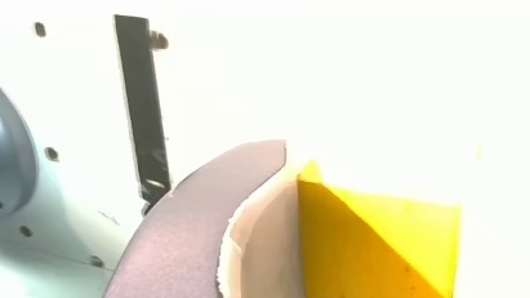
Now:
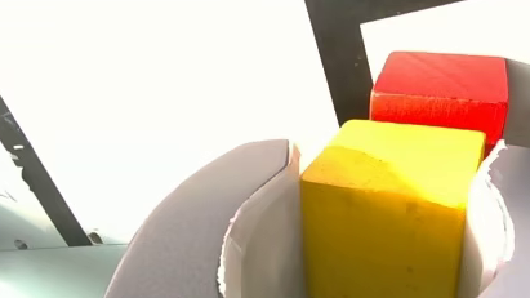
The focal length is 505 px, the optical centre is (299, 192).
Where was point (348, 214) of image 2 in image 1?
moved
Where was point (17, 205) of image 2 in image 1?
[116, 229]
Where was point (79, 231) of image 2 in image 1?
hidden
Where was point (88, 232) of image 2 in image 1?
hidden
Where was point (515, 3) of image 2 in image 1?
out of view
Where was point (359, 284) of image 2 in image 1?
moved
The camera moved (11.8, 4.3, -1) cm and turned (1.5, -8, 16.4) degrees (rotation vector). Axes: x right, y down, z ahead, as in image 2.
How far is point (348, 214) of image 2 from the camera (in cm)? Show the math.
In image 1: it moved, so can't triangulate
Depth by eye: about 11.3 cm
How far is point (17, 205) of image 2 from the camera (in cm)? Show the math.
In image 1: (116, 229)
Lens distortion: small
Corrected for the turn = (116, 229) rotated by (-1.5, 8, -16.4) degrees = (210, 279)
Disparity in x = 210 - 17 = 193 px
Pixels from centre = 210 - 299 = -89 px
Depth = (focal length * move right - pixels from centre * move ahead) / disparity = (505 * 11.8 - (-89) * (-1)) / 193 = (5959 - 89) / 193 = 5870 / 193 = 30.4 cm
